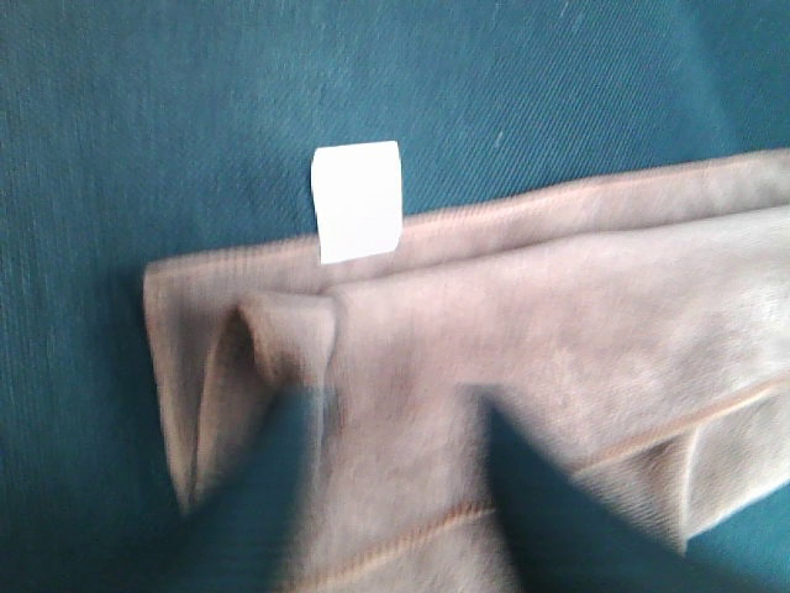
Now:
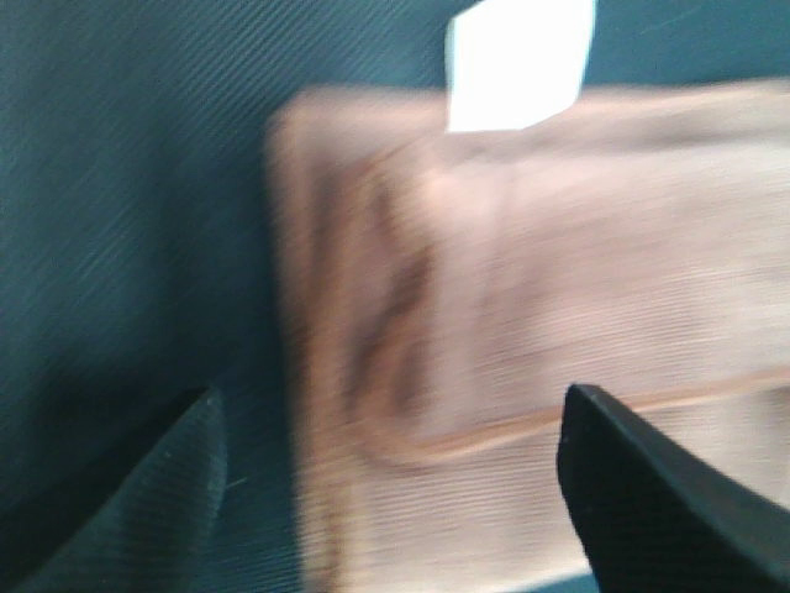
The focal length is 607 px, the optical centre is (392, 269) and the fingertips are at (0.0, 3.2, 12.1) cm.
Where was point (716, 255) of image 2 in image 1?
[555, 343]
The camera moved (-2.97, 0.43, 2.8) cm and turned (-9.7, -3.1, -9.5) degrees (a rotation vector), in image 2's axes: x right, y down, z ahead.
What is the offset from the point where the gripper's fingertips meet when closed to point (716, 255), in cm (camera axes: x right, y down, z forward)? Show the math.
Same point in image 1: (555, 343)
Lens distortion: small
Without the rotation = (555, 343) rotated by (9.7, 3.1, 9.5) degrees = (583, 269)
Parallax in x = 583 − 716 = -133 px
Pixels from centre = 583 − 392 = 191 px
Depth = (focal length × move right − pixels from centre × move ahead) ÷ parallax = (607 × (-2.97) − 191 × 2.8) ÷ (-133) = (-1802.79 − 534.8) ÷ (-133) = -2337.59 ÷ (-133) = 17.6 cm
Right of the camera = (x − centre x) × depth ÷ focal length = (716 − 392) × 17.6 ÷ 607 = 9.4 cm
Down from the camera = (y − centre y) × depth ÷ focal length = (255 − 269) × 17.6 ÷ 607 = -0.4 cm
From the fingertips = (right, down, depth) − fingertips = (9.4, -0.4, 17.6) − (0.0, 3.2, 12.1) = (9.4, -3.6, 5.5) cm
Between the fingers? no
